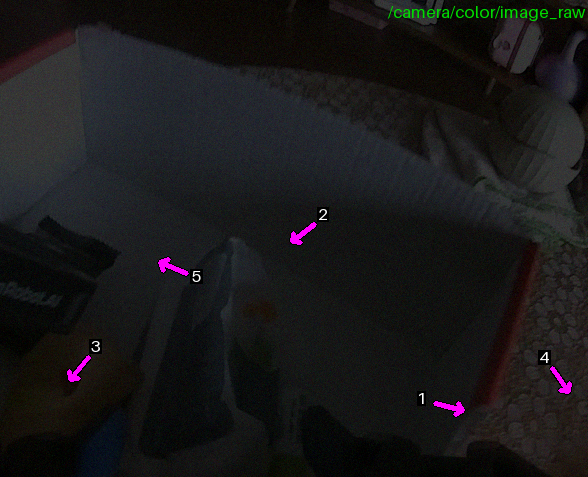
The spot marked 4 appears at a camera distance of 27.9 cm.
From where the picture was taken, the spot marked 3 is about 17.5 cm away.
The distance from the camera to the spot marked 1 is 14.9 cm.
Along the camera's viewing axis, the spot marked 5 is 27.9 cm out.
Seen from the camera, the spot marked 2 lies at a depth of 27.7 cm.
